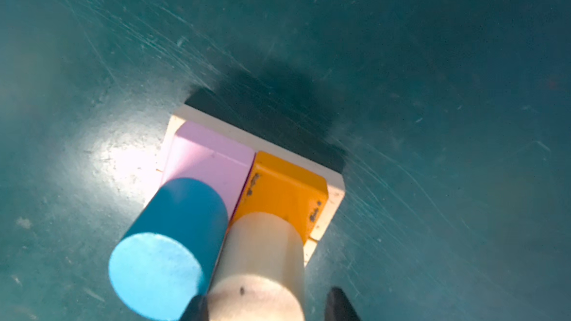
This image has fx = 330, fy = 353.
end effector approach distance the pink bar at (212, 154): 3.5 cm
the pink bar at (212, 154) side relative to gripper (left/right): left
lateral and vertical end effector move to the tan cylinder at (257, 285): 0.1 cm right / 0.8 cm up
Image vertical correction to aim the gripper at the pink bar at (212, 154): up
